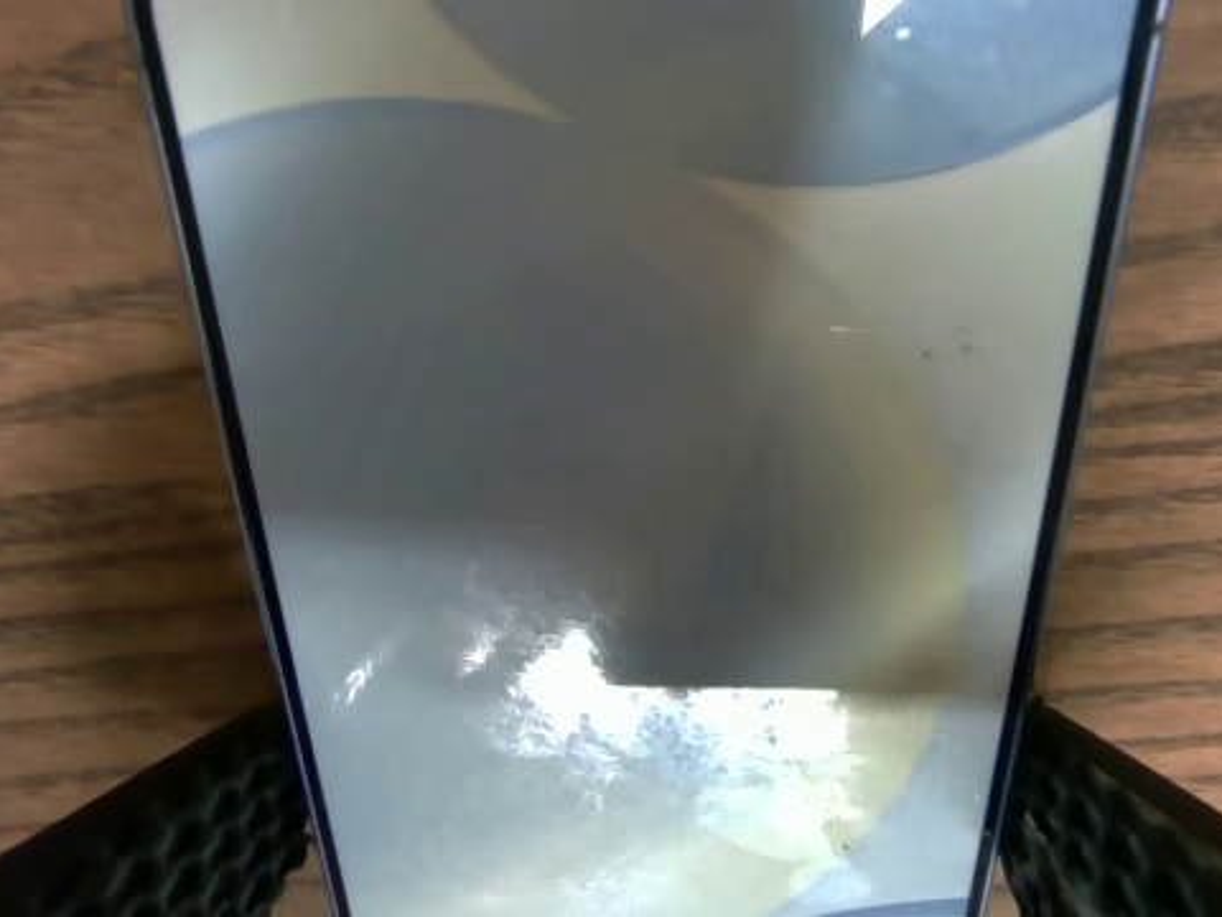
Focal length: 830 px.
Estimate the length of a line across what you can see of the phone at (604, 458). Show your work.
Real size ≈ 7.6 cm
Opposite edges: (230, 458), (1073, 458)
Apparent size = 1073 - 230 = 843 px
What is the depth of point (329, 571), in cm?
7.8
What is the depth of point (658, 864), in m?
0.092
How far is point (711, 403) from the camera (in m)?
0.072
